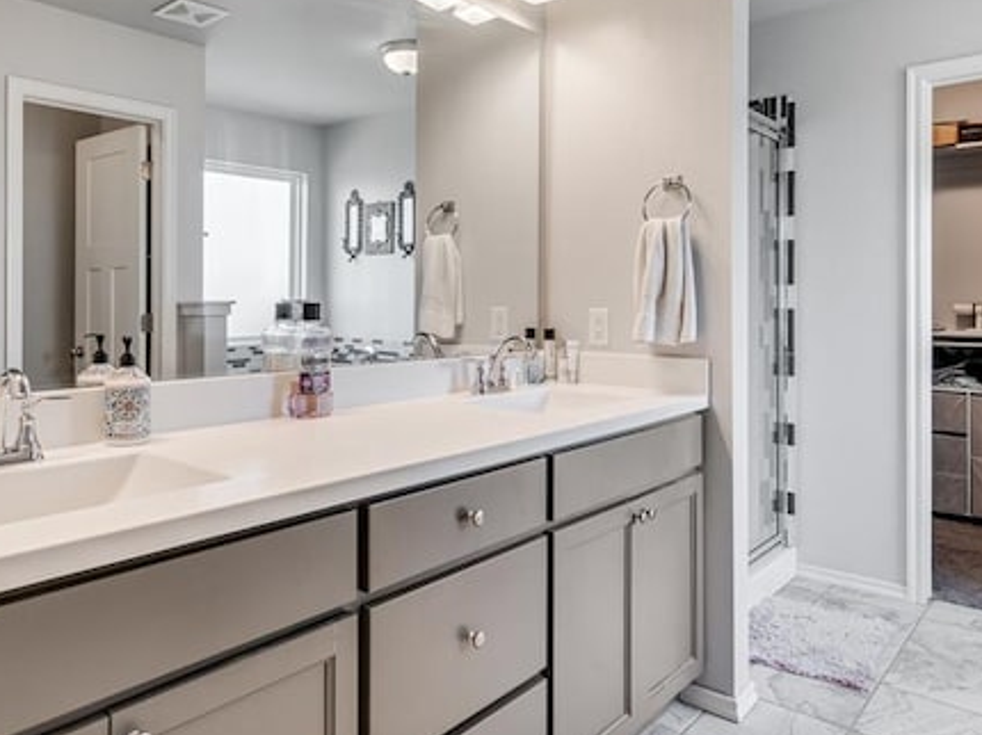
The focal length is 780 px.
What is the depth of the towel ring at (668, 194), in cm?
226.1
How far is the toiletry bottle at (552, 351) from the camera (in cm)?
250.0
